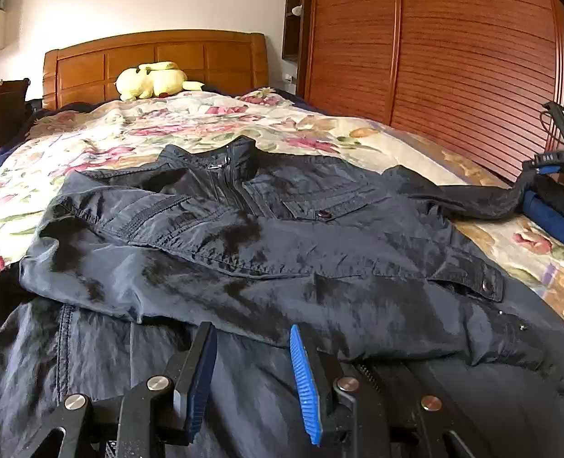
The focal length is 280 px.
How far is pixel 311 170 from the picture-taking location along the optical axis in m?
0.435

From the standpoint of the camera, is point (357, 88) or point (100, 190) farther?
point (357, 88)

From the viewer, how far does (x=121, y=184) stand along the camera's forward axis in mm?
313

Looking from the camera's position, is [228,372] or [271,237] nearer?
[228,372]

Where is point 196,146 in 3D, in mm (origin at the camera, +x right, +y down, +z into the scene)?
(-185, -188, 588)

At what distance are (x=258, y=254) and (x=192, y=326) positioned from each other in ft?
0.275

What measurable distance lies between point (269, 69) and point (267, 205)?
1.838 m

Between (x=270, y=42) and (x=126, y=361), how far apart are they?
6.943 ft

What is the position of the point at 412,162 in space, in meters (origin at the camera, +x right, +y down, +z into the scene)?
(0.306, -0.162, 0.597)

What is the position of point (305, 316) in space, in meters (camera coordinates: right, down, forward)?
(0.015, 0.053, 0.166)

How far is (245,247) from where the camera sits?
230 mm

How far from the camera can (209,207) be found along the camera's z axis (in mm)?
282

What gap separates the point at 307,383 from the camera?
7.8 cm

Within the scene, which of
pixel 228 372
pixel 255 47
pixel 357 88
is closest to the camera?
pixel 228 372

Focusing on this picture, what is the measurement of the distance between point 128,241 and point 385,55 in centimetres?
120.2

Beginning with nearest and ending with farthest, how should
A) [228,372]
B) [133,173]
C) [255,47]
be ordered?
1. [228,372]
2. [133,173]
3. [255,47]

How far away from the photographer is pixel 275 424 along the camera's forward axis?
0.107 m

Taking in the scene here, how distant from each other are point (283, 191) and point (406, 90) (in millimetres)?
893

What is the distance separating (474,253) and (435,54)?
2.896 feet

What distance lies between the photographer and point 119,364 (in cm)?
12.4

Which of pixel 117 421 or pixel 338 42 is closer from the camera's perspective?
pixel 117 421

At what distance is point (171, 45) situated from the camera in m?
1.360

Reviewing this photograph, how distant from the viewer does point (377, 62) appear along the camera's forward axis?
1016mm
